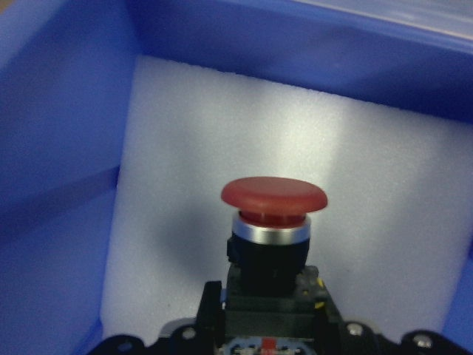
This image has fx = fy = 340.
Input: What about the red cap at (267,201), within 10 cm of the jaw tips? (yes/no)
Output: yes
